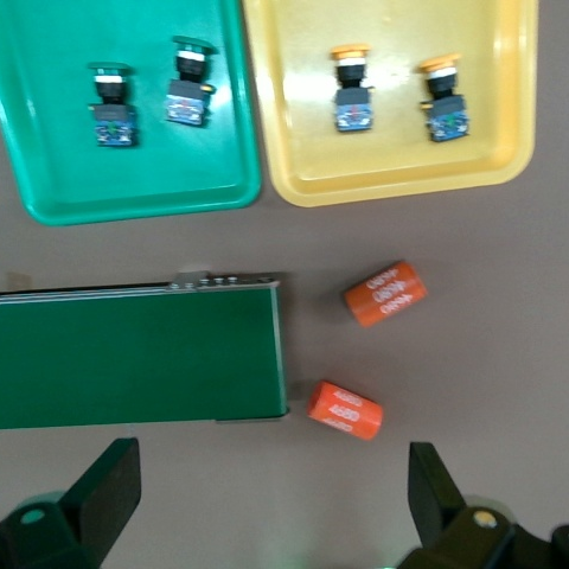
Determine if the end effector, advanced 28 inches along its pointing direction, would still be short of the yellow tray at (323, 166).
No.
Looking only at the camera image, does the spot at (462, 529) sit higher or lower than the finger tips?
Lower.
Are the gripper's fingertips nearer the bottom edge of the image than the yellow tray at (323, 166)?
Yes.
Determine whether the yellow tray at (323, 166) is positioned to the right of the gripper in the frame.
Yes.
